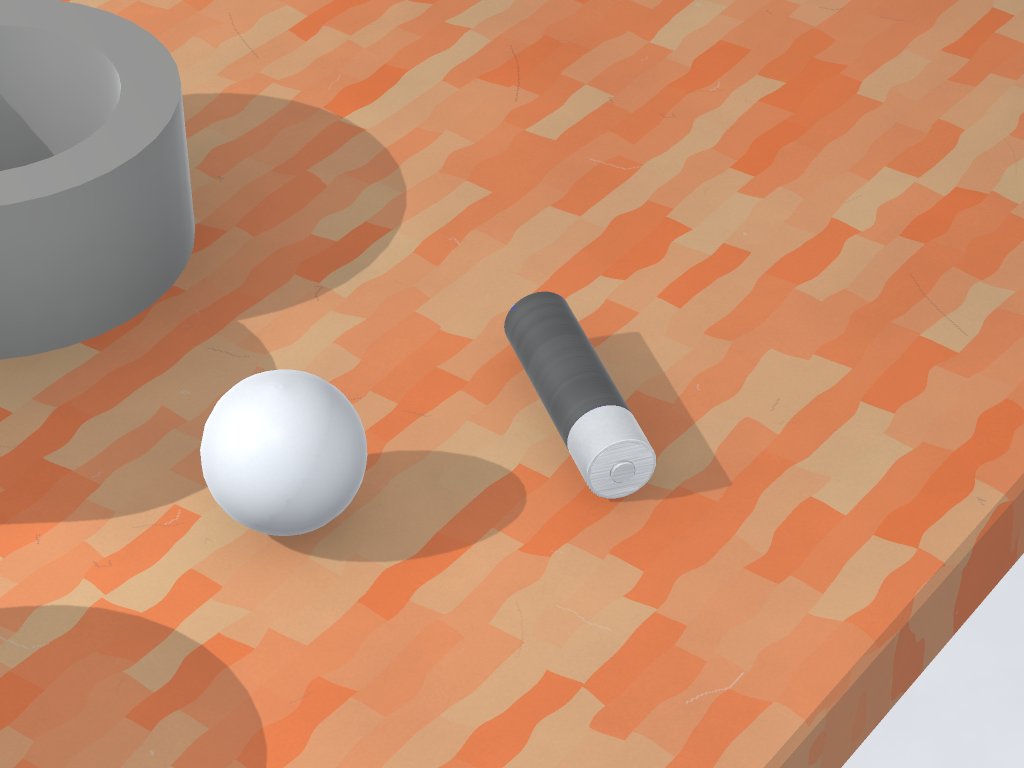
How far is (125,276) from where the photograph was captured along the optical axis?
0.688 metres

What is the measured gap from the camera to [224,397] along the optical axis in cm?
61.5

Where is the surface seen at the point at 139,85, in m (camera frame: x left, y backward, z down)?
(0.101, -0.700, -0.081)

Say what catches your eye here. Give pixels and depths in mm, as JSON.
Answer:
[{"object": "ball", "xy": [283, 452], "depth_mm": 601}]

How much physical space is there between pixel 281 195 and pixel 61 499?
0.141 m

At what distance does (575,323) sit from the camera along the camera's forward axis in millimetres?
668

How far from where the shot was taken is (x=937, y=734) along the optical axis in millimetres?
1722

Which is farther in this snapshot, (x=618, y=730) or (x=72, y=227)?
(x=72, y=227)

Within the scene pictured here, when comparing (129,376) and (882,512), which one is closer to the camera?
(882,512)

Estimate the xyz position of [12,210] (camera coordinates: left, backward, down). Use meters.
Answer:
(0.127, -0.657, -0.044)

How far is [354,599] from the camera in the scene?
61.0 centimetres

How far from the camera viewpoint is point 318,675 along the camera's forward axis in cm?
59.0

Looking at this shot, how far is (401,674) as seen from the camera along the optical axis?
59.0 cm

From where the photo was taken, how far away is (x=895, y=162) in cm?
75.6

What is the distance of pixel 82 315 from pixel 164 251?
30 millimetres

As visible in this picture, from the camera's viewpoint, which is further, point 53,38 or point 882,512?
point 53,38

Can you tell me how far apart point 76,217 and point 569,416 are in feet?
0.455

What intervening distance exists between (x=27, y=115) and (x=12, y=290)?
9.0 centimetres
